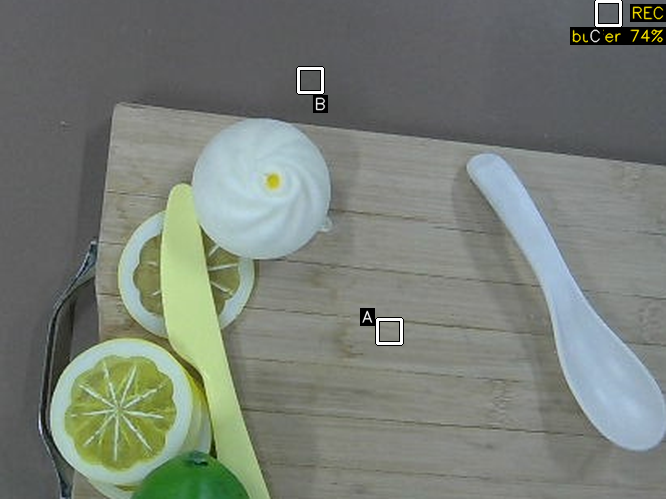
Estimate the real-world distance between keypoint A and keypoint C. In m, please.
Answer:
0.198
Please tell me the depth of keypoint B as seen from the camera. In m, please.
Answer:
0.360
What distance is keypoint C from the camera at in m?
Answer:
0.391
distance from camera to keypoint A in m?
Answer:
0.350
